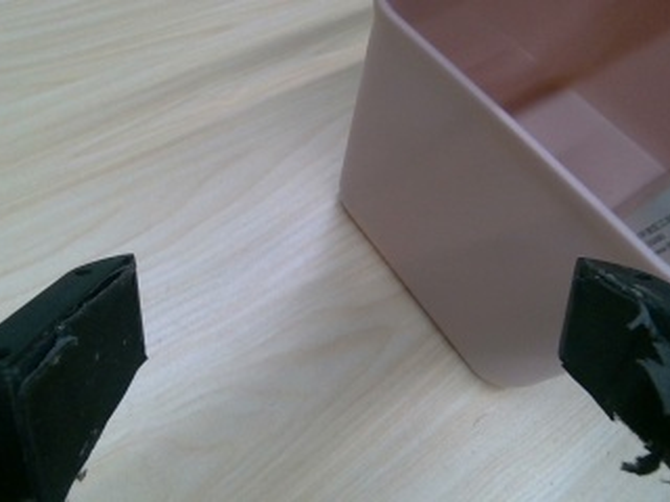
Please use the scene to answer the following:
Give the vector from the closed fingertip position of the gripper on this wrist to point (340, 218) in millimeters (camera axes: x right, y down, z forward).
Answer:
(0, -26, 149)

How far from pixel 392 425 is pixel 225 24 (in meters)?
0.30

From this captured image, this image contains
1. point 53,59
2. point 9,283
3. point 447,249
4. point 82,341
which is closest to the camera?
point 82,341

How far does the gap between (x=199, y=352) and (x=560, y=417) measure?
0.18 metres

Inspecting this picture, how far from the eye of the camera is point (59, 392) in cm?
6.4

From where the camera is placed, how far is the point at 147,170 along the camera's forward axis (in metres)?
0.26

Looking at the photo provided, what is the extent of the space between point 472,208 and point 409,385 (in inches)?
3.92

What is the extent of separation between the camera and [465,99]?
142 millimetres

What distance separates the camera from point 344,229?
26.0 centimetres

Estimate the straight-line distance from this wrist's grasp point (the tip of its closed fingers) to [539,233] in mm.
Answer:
70

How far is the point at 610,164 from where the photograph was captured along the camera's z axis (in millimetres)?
311

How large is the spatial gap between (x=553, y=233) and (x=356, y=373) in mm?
118

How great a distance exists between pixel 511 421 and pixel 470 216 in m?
0.11

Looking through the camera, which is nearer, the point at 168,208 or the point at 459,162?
the point at 459,162

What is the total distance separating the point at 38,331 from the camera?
63mm

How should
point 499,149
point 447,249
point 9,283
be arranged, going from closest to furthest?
point 499,149 → point 447,249 → point 9,283

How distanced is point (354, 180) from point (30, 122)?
205 millimetres

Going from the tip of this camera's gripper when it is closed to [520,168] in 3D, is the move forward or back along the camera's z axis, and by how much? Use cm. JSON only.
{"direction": "forward", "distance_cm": 2.5}

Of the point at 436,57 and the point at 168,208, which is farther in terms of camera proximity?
the point at 168,208

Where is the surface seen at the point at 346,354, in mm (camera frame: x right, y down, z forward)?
(5, 51, 226)

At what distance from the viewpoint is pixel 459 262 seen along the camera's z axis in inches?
7.49

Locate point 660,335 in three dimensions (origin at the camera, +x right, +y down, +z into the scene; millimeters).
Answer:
(50, 13, 72)

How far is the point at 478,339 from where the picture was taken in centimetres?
20.9

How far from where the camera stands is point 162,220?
247mm

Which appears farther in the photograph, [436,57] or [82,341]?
[436,57]

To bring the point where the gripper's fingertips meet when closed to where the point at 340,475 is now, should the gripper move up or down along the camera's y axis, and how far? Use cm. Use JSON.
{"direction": "down", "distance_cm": 9.2}

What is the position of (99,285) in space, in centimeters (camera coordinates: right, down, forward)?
(-4.2, 0.6, 7.8)
